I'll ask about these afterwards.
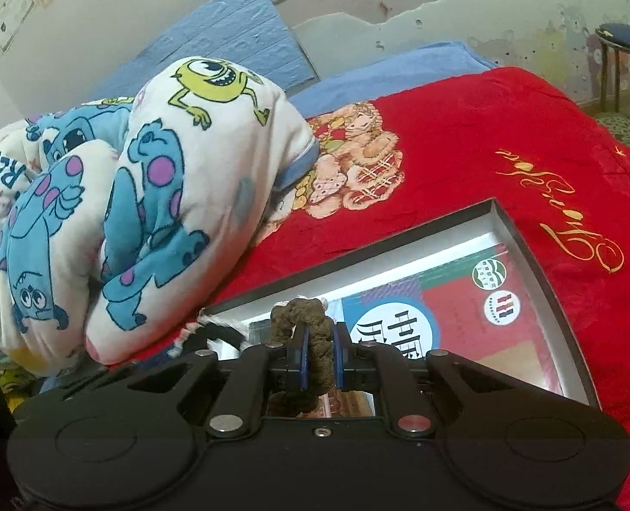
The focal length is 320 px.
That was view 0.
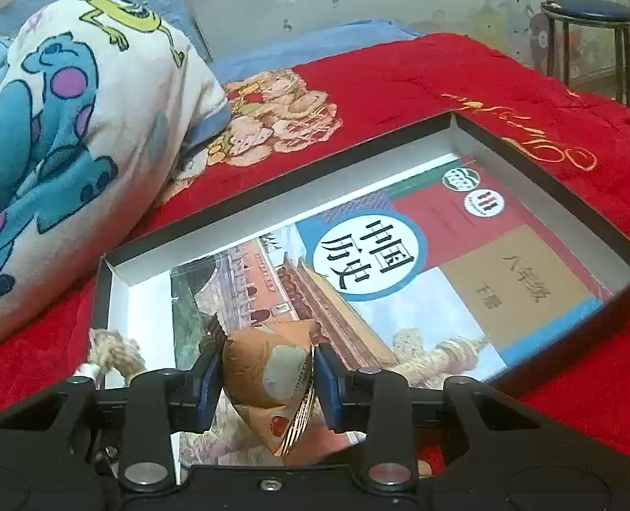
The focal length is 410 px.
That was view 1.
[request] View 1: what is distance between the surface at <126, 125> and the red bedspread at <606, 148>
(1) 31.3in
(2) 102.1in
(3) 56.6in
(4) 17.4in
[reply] (4) 17.4in
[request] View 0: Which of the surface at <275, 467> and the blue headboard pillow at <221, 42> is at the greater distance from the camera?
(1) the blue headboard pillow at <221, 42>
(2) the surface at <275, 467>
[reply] (1) the blue headboard pillow at <221, 42>
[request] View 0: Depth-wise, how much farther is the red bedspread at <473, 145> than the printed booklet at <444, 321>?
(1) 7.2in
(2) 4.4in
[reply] (2) 4.4in
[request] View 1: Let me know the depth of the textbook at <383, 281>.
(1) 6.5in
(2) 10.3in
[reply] (2) 10.3in
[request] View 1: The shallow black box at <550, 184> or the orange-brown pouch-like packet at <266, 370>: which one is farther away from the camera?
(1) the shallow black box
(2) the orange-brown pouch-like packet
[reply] (1) the shallow black box
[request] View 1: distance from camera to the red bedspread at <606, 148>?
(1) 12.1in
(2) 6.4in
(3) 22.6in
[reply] (1) 12.1in
